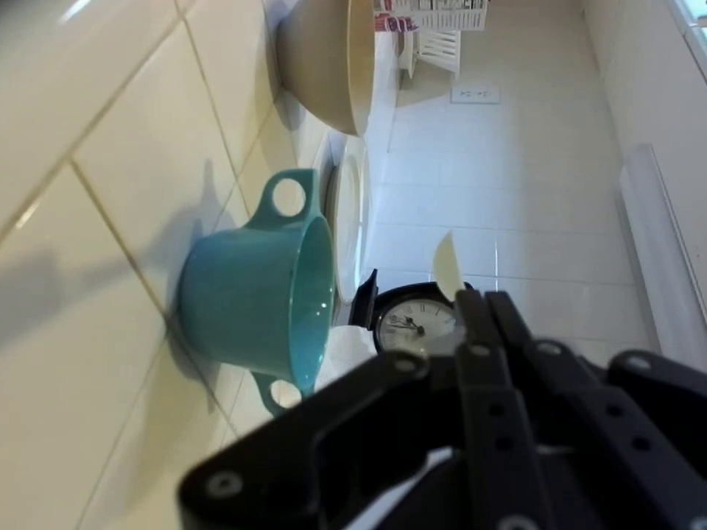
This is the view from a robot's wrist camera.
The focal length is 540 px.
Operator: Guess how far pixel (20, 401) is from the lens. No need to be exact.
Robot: 18 cm
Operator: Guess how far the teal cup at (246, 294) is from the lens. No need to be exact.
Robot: 26 cm
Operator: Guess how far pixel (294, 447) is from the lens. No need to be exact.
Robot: 9 cm
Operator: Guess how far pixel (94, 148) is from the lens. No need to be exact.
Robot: 20 cm
